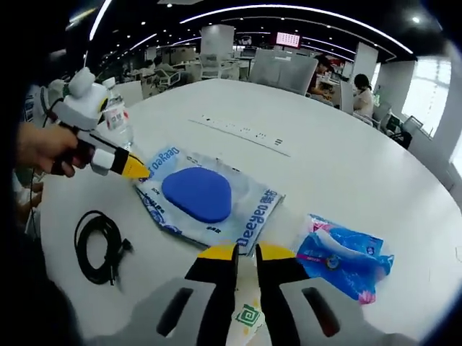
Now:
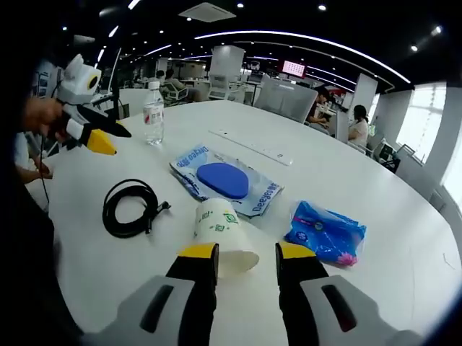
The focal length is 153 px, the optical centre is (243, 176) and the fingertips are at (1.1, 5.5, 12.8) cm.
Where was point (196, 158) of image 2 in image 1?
[163, 166]
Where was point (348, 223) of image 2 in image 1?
[371, 255]
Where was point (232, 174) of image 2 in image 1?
[208, 183]
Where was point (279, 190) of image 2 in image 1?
[277, 202]
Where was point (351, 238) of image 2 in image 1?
[373, 274]
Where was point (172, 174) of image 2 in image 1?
[135, 193]
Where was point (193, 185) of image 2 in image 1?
[156, 207]
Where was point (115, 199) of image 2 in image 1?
[83, 238]
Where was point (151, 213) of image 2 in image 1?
[113, 257]
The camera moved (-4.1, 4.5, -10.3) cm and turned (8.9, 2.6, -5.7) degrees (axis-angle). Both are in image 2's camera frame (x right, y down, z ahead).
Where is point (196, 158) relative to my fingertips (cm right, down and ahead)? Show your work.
Same point in image 1: (163, 166)
Lens distortion: too large to triangulate
Depth by eye ≈ 33.8 cm
Right of the camera ≈ -10.7 cm
Down from the camera ≈ -4.0 cm
Offset = (right, down, depth) - fingertips = (-10.7, -4.0, 33.8) - (1.1, 5.5, 12.8) = (-11.8, -9.5, 21.0) cm
Would the fingertips close on that exact spot? no
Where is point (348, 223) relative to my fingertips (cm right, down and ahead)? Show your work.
Same point in image 1: (371, 255)
Lens distortion: too large to triangulate
Depth by eye ≈ 19.8 cm
Right of the camera ≈ 17.1 cm
Down from the camera ≈ 7.6 cm
Offset = (right, down, depth) - fingertips = (17.1, 7.6, 19.8) - (1.1, 5.5, 12.8) = (16.0, 2.1, 7.0) cm
Would the fingertips close on that exact spot? no
